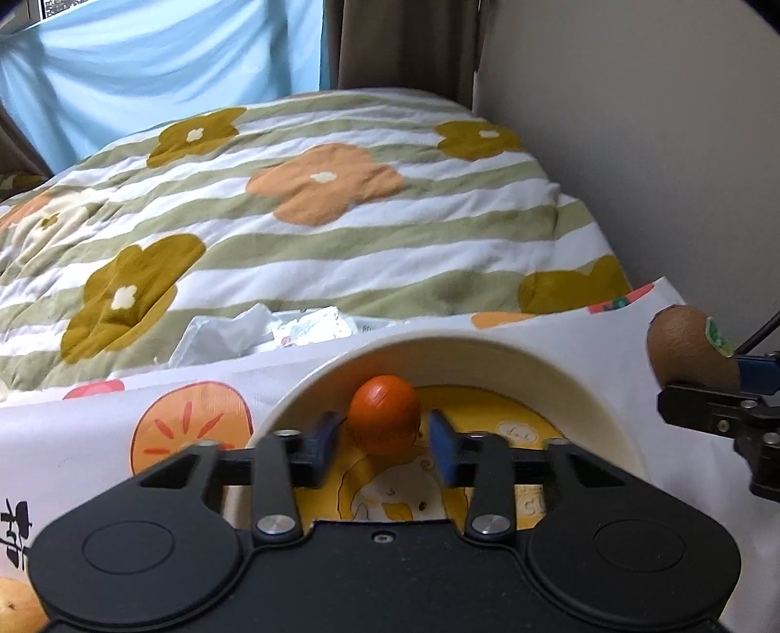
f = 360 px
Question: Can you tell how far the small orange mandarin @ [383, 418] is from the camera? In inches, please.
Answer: Approximately 5.6 inches.

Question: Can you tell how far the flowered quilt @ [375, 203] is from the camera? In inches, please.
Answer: Approximately 24.0 inches.

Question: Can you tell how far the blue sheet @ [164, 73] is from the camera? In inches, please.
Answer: Approximately 33.8 inches.

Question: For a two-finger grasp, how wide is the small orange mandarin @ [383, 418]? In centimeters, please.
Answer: I'd estimate 2.9 centimeters.

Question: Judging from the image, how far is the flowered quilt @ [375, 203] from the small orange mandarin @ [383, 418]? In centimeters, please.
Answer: Around 54.0 centimeters.

